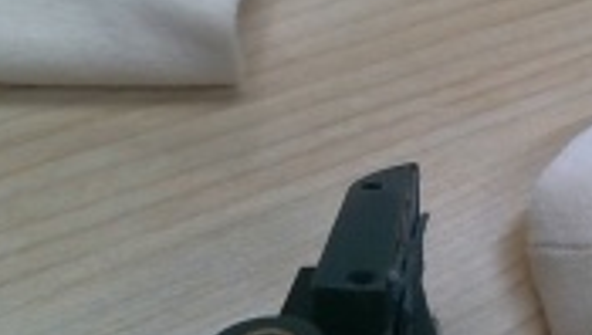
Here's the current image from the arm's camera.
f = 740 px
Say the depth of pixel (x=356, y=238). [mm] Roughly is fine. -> 83 mm
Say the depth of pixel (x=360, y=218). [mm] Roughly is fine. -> 87 mm
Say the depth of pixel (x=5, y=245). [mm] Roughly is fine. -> 126 mm
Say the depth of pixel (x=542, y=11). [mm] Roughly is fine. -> 164 mm
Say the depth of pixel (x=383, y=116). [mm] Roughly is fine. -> 144 mm
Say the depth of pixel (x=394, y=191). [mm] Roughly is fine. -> 94 mm
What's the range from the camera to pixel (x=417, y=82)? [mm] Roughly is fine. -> 150 mm
